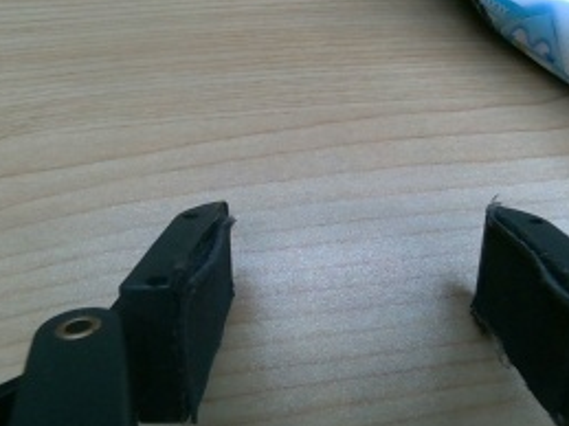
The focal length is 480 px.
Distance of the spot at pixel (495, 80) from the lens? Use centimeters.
14.0 centimeters
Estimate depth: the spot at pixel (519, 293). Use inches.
3.0 inches
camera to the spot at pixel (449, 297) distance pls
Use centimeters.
10.6 centimeters
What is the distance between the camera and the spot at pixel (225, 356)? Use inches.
4.1 inches
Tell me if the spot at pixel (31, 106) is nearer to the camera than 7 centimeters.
No
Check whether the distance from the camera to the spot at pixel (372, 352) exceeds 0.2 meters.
No
